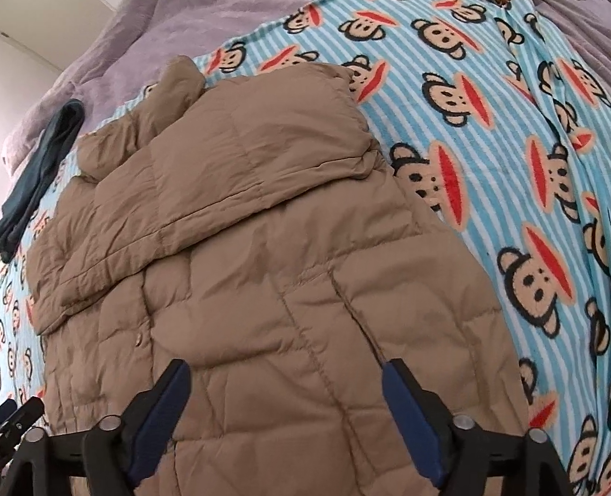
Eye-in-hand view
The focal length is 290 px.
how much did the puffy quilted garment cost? i can't tell its price from a photo.
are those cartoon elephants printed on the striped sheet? no, they're cartoon monkeys
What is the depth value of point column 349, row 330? approximately 17.8 cm
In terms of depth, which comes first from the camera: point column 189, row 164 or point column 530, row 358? point column 530, row 358
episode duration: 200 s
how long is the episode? 200 s
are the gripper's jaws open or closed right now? they're open
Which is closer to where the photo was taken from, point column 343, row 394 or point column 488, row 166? point column 343, row 394
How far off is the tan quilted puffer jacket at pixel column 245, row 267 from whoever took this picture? approximately 21.5 cm
